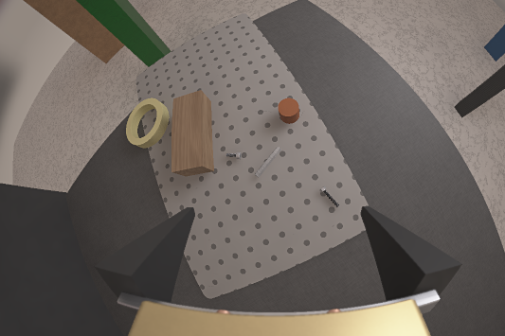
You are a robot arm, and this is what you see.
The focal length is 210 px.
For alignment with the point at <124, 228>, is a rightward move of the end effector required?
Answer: No.
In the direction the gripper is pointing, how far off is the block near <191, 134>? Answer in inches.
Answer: 8.6
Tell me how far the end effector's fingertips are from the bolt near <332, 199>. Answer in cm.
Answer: 21.4
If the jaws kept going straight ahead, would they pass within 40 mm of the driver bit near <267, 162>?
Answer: No.
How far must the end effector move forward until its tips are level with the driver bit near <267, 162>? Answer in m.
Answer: 0.213
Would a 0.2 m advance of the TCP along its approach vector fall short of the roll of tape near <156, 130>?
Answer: Yes.
